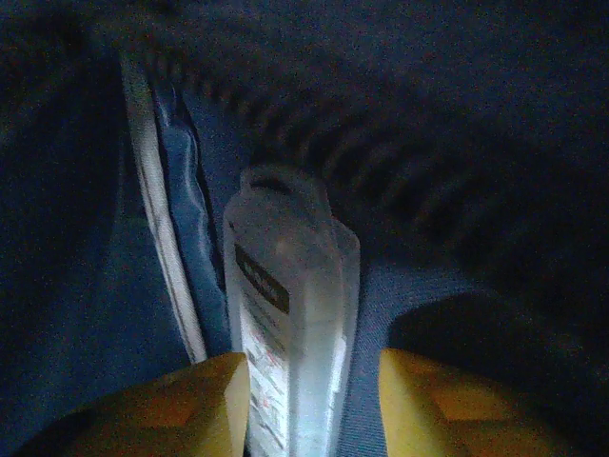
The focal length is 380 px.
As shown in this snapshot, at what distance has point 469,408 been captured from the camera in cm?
6.9

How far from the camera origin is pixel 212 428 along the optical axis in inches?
2.44

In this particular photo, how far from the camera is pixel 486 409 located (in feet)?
0.218

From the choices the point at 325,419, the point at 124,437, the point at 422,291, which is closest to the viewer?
the point at 124,437

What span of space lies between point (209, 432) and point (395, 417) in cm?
3.9

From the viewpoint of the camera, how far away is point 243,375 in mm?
87

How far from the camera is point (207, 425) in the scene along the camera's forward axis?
6.0 cm

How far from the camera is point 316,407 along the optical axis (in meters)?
0.112

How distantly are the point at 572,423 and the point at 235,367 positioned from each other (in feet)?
0.199

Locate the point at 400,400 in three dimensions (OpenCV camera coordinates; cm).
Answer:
(1.9, 3.3, 7.4)

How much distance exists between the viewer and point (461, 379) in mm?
73

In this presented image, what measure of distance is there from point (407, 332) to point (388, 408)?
0.059 ft

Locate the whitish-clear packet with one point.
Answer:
(289, 315)

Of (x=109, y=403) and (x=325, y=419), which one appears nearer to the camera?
(x=109, y=403)

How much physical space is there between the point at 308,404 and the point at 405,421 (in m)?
0.048

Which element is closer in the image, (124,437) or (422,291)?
(124,437)

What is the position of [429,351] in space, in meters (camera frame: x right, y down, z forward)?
(0.030, 0.028, 0.088)

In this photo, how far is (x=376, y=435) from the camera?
0.371 feet
